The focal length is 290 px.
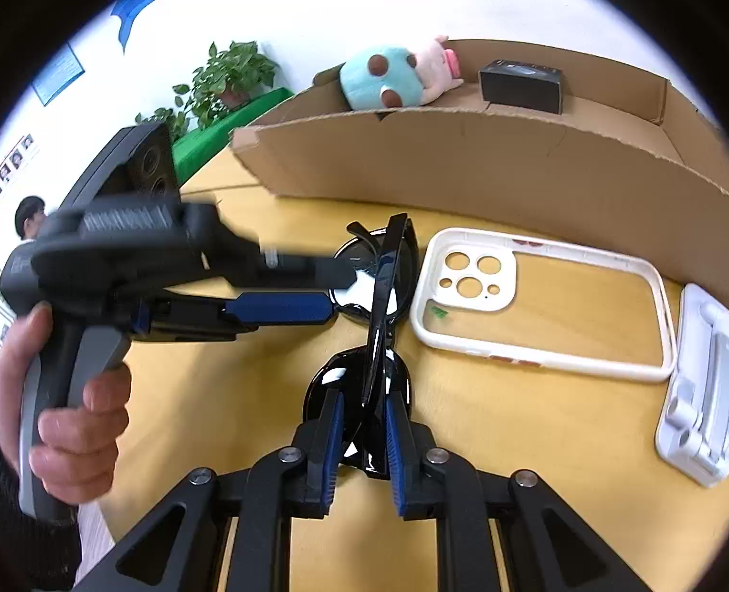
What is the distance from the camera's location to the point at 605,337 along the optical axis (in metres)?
0.11

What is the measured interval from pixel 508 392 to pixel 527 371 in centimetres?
1.4

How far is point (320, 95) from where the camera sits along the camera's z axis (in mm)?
295

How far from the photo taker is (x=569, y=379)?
108 mm

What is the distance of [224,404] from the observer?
0.16 meters

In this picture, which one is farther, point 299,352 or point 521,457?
point 299,352

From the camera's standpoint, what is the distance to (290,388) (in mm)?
154

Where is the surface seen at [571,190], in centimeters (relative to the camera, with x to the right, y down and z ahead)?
(10.7, -5.7, 11.8)

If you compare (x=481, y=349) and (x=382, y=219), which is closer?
(x=481, y=349)

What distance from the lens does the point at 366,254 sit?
18.2cm

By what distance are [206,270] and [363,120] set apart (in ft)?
0.39

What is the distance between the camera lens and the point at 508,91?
26.0 centimetres

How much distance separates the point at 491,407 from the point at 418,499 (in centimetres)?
7.1

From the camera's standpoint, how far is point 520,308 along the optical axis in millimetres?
137

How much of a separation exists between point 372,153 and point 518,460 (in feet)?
0.61

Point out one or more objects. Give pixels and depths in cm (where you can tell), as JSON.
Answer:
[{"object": "black sunglasses", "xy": [378, 306], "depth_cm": 12.8}, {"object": "plush toy", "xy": [390, 81], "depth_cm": 25.9}, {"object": "black box", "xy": [522, 86]}, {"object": "worktop", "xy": [228, 382], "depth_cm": 17.0}, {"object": "cardboard container", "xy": [457, 153], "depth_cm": 14.0}, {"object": "white stand", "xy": [705, 391]}]

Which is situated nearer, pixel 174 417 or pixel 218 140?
pixel 174 417

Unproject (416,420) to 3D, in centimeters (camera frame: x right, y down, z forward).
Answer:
(2.4, 5.6, 12.3)
